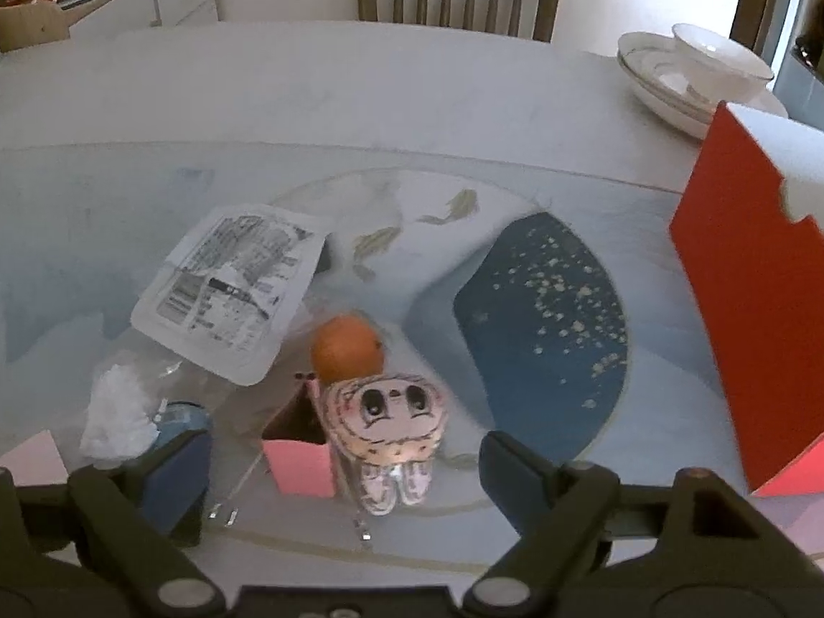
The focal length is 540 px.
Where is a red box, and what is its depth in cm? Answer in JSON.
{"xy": [782, 207], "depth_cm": 19.6}
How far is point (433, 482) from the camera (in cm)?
22.2
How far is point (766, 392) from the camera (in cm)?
20.2
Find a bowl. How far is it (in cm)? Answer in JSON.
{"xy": [722, 68], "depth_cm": 35.6}
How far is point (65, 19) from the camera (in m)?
0.65
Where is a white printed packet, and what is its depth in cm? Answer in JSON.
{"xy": [223, 298], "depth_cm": 22.3}
